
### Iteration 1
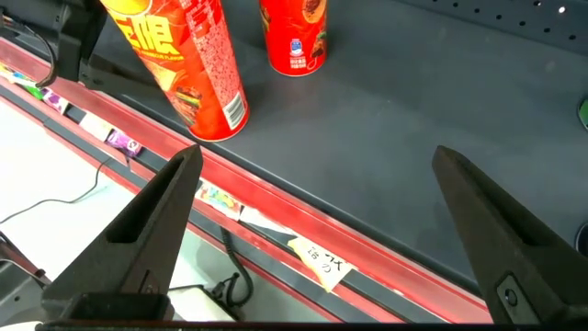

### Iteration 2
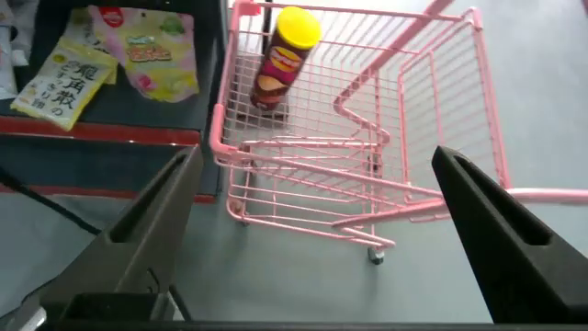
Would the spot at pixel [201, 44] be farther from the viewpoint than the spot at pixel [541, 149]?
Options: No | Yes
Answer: No
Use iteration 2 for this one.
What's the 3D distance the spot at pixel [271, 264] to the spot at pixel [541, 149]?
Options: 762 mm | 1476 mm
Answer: 1476 mm
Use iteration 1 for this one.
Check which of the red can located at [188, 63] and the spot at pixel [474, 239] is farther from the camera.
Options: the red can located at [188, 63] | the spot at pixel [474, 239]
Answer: the red can located at [188, 63]
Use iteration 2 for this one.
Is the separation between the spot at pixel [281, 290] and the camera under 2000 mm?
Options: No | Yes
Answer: Yes
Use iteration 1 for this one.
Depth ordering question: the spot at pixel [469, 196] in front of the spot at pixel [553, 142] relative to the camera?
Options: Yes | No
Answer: Yes
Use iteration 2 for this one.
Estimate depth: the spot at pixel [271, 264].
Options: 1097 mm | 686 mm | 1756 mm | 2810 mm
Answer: 1097 mm
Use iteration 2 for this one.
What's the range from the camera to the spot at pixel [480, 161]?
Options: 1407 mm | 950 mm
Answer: 1407 mm
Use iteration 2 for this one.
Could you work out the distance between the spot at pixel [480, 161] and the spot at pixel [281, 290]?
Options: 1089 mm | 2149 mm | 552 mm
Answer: 1089 mm
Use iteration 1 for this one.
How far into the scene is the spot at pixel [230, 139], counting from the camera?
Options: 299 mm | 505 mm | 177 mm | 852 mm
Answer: 299 mm
